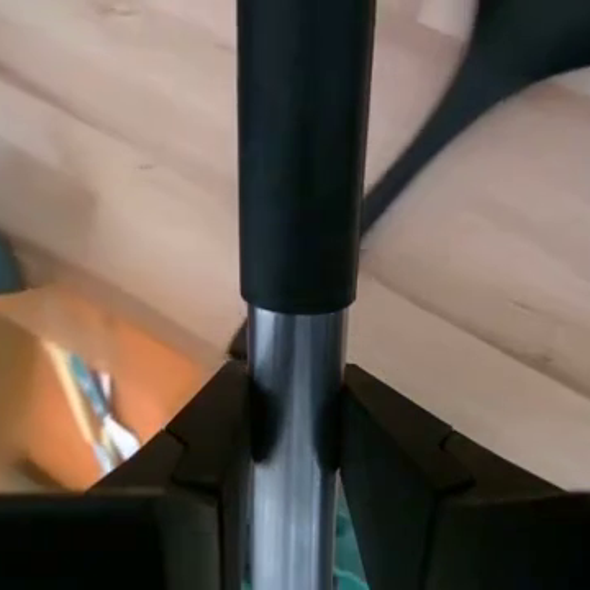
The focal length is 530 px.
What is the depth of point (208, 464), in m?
0.066
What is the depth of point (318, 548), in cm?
10.5
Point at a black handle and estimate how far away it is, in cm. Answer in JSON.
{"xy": [304, 38], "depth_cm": 7.4}
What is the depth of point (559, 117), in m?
0.261
